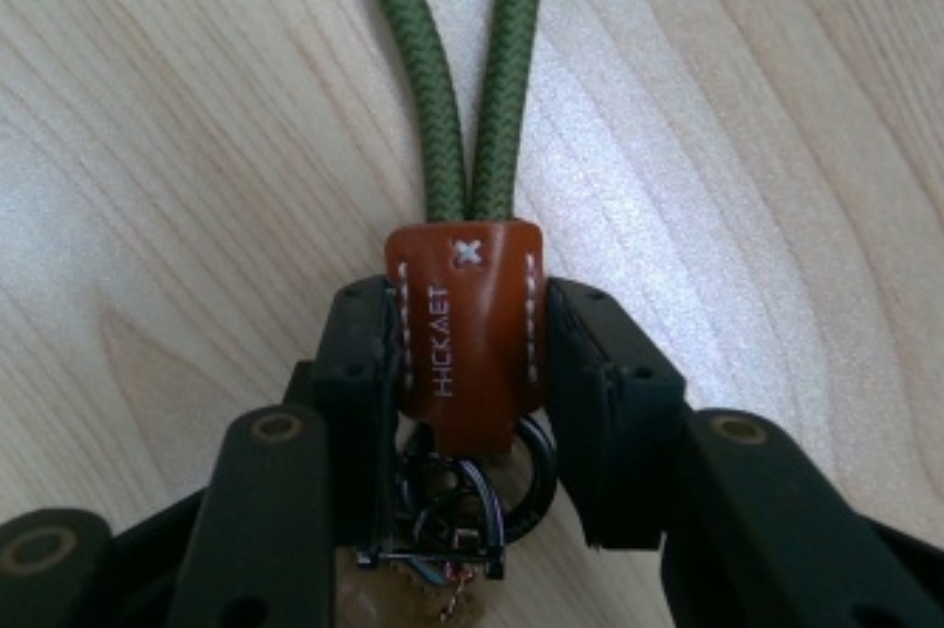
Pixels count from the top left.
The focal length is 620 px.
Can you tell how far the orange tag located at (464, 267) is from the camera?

about 8.3 cm

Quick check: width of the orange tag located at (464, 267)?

about 1.9 cm

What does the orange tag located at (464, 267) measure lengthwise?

about 3.2 cm

